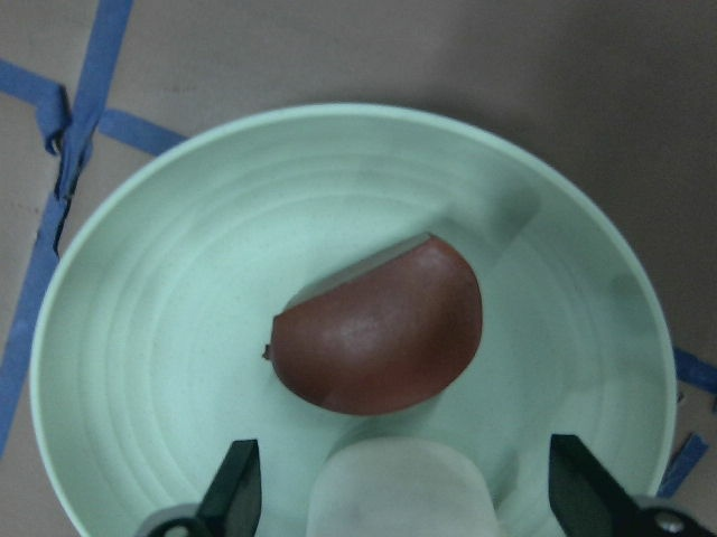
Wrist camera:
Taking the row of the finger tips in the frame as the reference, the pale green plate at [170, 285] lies above it.
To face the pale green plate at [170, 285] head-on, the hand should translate 0.074 meters to the left and 0.051 meters up.
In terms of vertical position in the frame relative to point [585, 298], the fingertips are further down.
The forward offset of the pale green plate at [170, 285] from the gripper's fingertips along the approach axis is 0.012 meters.
